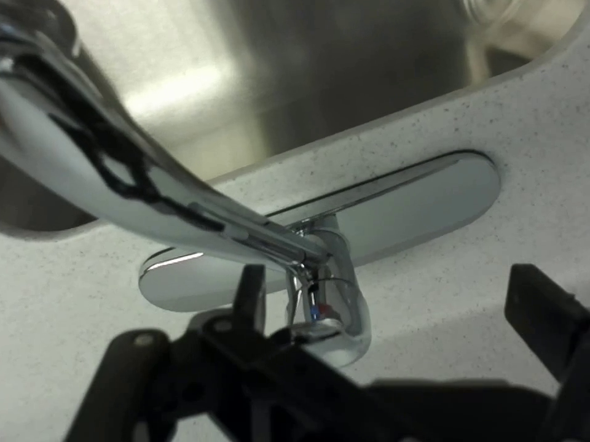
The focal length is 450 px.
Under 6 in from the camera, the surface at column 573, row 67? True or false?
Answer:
False.
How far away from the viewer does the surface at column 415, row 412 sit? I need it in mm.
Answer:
87 mm.
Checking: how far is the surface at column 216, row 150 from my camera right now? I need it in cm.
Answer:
27.8 cm.
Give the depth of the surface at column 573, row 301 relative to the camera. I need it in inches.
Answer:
5.0 in.
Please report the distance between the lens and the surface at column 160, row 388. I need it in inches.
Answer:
4.0 in.
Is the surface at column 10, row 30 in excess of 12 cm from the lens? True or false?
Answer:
False.
